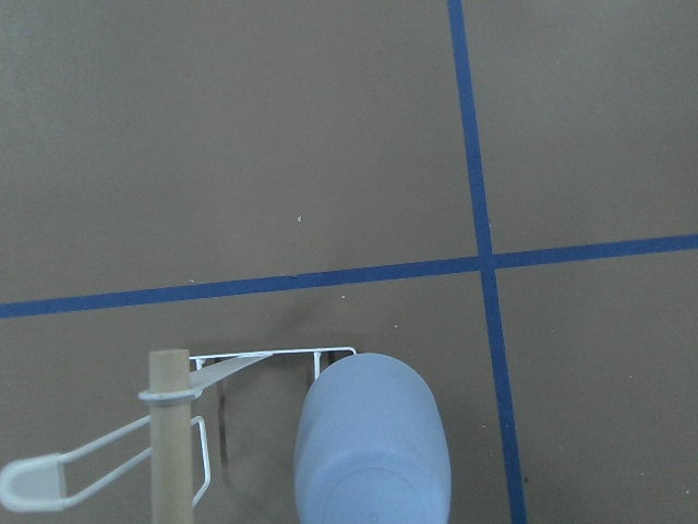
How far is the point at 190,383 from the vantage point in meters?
0.20

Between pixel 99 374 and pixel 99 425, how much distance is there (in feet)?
0.11

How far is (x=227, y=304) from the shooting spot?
1.157 feet

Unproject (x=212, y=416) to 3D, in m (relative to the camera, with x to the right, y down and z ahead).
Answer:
(-0.093, 0.104, 0.345)

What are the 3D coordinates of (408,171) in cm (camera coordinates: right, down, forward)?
(4.2, -6.5, 35.6)

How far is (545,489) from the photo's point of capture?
33.4 centimetres

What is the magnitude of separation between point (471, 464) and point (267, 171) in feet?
0.80

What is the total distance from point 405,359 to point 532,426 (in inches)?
3.75

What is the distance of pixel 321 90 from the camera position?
363 mm

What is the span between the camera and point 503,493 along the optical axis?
335mm

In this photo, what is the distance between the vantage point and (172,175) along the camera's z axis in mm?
362

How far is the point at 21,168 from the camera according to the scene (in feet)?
1.21

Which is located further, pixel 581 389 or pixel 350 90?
pixel 350 90

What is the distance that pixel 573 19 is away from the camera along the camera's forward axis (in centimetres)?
36.0

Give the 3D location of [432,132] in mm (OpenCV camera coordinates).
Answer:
(59, -93, 358)

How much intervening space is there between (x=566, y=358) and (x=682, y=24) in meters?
0.25

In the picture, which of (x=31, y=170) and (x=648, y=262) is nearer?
(x=648, y=262)

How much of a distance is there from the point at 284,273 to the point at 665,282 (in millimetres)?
261

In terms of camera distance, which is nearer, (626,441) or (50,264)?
(626,441)

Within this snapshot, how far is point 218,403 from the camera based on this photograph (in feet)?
1.13

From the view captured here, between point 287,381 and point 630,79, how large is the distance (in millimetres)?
319
